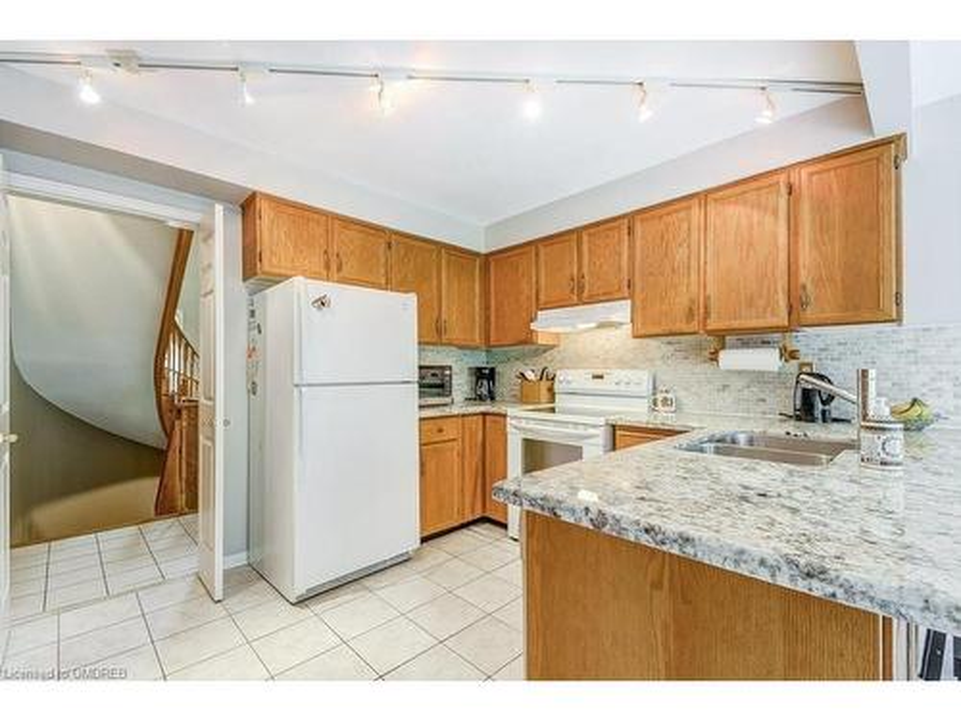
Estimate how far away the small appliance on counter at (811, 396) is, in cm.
223.8
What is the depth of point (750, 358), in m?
2.361
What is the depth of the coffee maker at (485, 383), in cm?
402.3
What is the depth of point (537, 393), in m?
3.564
